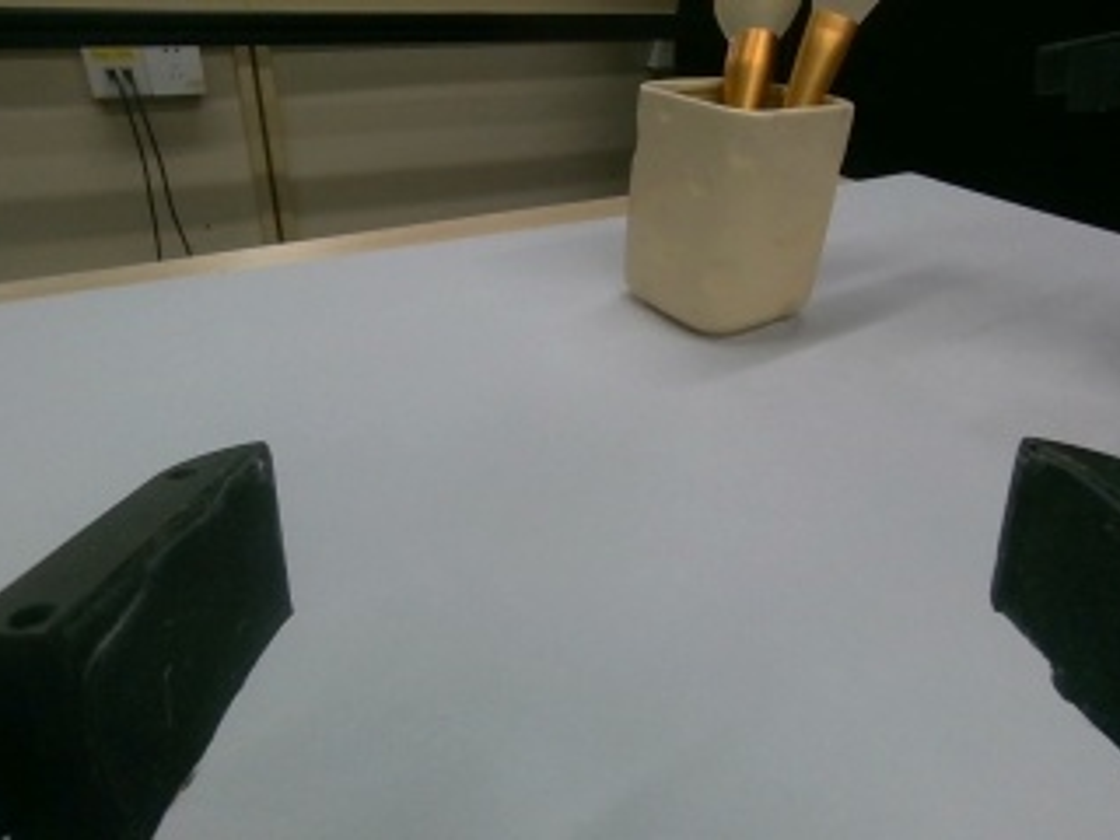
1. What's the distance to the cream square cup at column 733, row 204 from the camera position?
34.1 cm.
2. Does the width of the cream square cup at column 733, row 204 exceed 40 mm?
Yes.
